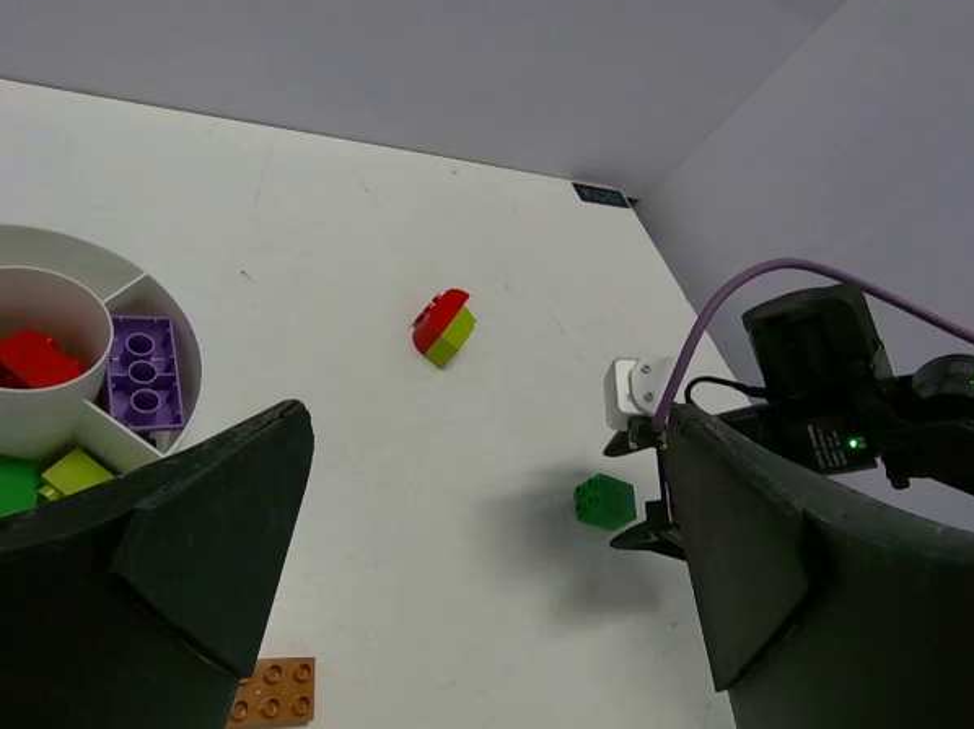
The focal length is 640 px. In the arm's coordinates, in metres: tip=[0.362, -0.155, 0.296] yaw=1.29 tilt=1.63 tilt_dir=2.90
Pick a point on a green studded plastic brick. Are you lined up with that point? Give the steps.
Green studded plastic brick: at (606, 505)
Where the gripper would land if lowered straight down: (186, 693)
Offset right in the picture ≈ 0.267 m
Offset up in the picture ≈ 0.175 m
Picture right, in the arm's axes = (cos(yaw), sin(yaw)) = (cos(1.29), sin(1.29)) = (0.277, 0.961)
Picture up, in the arm's axes = (-sin(yaw), cos(yaw)) = (-0.961, 0.277)
Move = offset right * picture right + offset up * picture up = 0.267 * (0.277, 0.961) + 0.175 * (-0.961, 0.277) = (-0.094, 0.305) m
New position = tip + move = (0.362, -0.155) + (-0.094, 0.305) = (0.268, 0.150) m
Length of the move = sqrt((-0.094)^2 + 0.305^2) = 0.319 m
Lined up (within 0.02 m)? 0.319 >= 0.02, so no
